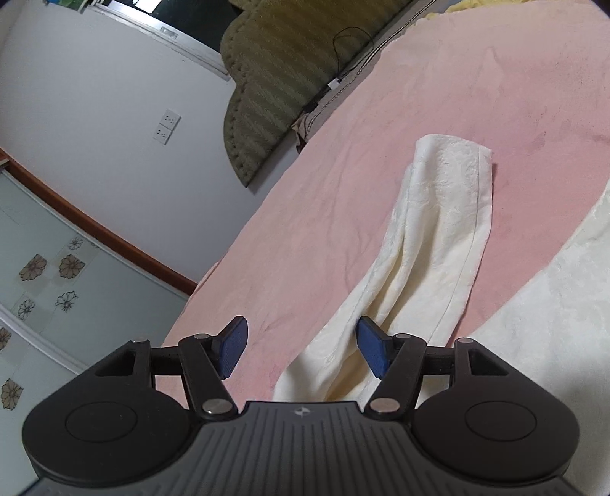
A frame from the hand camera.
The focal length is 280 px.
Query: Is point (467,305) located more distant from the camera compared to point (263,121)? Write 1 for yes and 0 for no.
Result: 0
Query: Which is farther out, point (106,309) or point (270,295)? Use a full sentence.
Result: Measured from the camera, the farther of point (106,309) and point (270,295) is point (106,309).
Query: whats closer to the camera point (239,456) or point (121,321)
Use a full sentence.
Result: Looking at point (239,456) and point (121,321), the camera sits closer to point (239,456).
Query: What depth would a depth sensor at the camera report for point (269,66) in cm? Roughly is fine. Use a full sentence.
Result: From where the picture was taken, point (269,66) is about 109 centimetres away.
